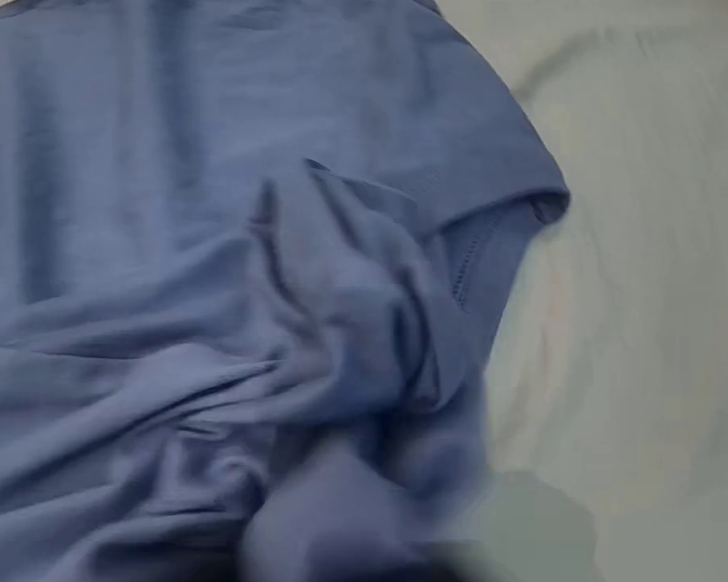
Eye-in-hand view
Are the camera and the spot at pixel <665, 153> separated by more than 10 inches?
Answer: no
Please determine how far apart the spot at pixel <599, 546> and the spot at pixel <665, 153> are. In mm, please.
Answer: 176
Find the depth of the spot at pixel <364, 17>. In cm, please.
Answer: 19.5
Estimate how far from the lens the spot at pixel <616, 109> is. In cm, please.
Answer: 19.4
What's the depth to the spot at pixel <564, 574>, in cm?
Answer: 10.9
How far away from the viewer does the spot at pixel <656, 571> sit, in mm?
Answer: 109
